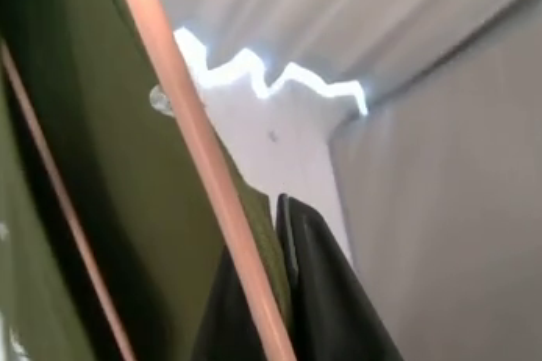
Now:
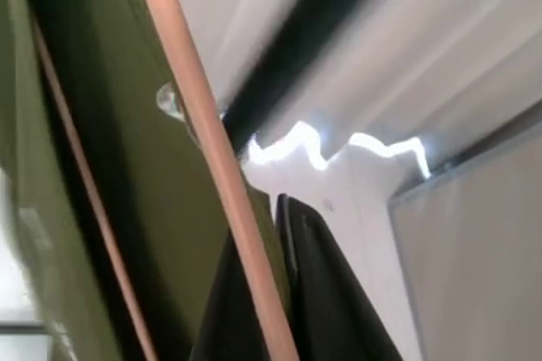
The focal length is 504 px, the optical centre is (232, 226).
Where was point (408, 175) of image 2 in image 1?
[347, 112]
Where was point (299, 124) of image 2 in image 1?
[244, 51]
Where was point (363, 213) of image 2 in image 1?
[303, 146]
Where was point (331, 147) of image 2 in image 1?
[273, 76]
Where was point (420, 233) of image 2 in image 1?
[356, 165]
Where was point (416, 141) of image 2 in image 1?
[356, 84]
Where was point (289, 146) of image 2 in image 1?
[234, 72]
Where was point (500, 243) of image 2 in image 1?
[425, 165]
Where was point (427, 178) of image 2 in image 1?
[364, 115]
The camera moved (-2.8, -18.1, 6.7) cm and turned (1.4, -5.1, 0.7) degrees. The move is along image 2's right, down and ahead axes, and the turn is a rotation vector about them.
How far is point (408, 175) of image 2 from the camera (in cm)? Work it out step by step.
In image 1: (347, 112)
Lens distortion: small
With the camera's turn undone = (347, 112) rotated by (-1.4, 5.1, -0.7) degrees = (393, 121)
Disparity in y = 121 - 175 = -54 px
Pixels from centre = 121 - 226 = -105 px
Depth = (focal length × move down - pixels from centre × move ahead) / disparity = (504 × (-18.1) - (-105) × 6.7) / (-54) = (-9122.4 - (-703.5)) / (-54) = -8418.9 / (-54) = 155.9 cm
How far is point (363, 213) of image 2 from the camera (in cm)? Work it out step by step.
In image 1: (303, 146)
Lens distortion: small
With the camera's turn undone = (303, 146) rotated by (-1.4, 5.1, -0.7) degrees = (348, 156)
Disparity in y = 156 - 213 = -57 px
Pixels from centre = 156 - 226 = -70 px
Depth = (focal length × move down - pixels from centre × move ahead) / disparity = (504 × (-18.1) - (-70) × 6.7) / (-57) = (-9122.4 - (-469)) / (-57) = -8653.4 / (-57) = 151.8 cm
